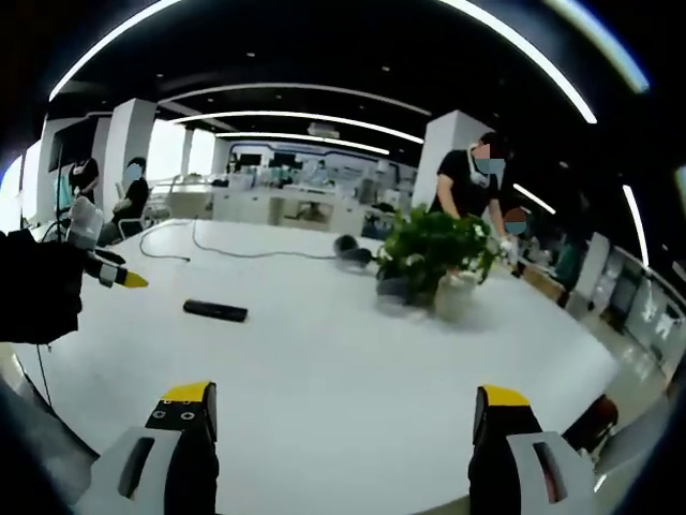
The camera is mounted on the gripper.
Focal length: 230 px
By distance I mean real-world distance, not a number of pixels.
Prompt: What distance separates the spot at column 190, row 166 from the spot at column 379, row 199?
Response: ~4.2 metres

Prompt: What distance separates the spot at column 308, row 361 from the spot at column 442, row 243?
Response: ~0.4 metres

Prompt: What distance separates the spot at column 193, row 157 from the spot at column 266, row 118?
Response: ~1.9 metres

Prompt: Need depth of the spot at column 240, row 368 from the camera.
Response: ~0.3 metres

Prompt: Let me know how far beyond the spot at column 442, row 243 the spot at column 190, row 166 sits along the viewing direction.
Response: ~3.2 metres

